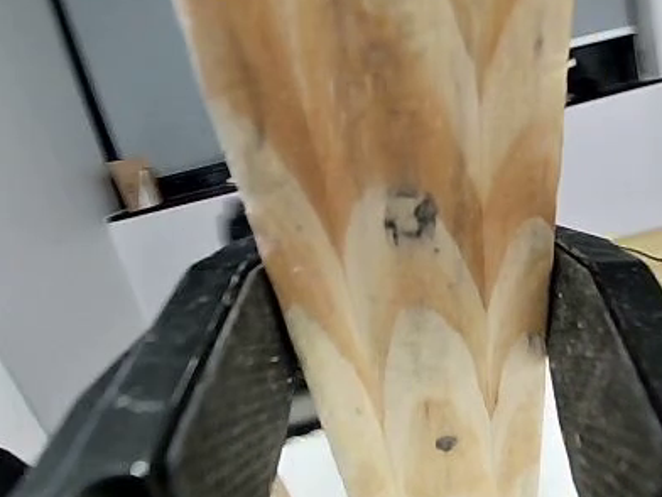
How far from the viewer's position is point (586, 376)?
6.5 cm

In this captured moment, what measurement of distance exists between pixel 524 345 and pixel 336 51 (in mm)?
52

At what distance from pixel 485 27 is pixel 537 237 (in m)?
0.030

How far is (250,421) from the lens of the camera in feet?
0.231

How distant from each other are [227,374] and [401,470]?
4.0cm

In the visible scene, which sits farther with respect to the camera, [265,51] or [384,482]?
[384,482]

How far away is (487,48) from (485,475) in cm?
7.1

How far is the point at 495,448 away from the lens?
0.283ft

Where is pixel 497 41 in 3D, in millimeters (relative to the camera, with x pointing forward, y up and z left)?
(58, 25, -20)

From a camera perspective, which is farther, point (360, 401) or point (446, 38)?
point (360, 401)

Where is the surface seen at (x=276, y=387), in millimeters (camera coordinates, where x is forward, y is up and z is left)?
(78, -20, 8)

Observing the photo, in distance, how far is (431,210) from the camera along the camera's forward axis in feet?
0.212

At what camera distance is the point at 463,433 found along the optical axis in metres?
0.083

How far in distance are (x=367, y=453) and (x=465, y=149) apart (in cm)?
5.3

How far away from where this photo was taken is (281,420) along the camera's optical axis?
0.080 m

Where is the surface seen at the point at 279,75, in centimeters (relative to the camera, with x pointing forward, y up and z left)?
(5.9, 2.0, 0.6)

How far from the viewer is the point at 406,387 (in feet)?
0.256

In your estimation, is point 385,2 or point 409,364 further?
point 409,364

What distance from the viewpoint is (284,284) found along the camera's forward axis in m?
0.074

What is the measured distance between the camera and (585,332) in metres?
0.065
